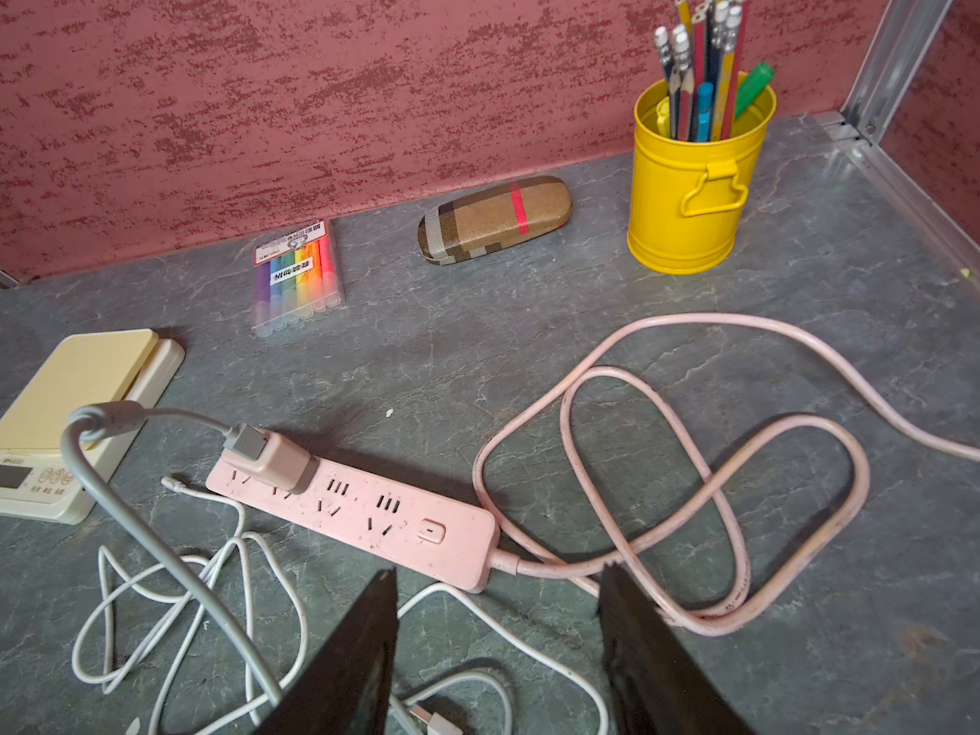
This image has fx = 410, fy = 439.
Compared with the pink power strip seen at (356, 516), the jaws are further to the right in the image.
In the image, the sideways direction away from the charger adapter seen at (278, 461) for the gripper is right.
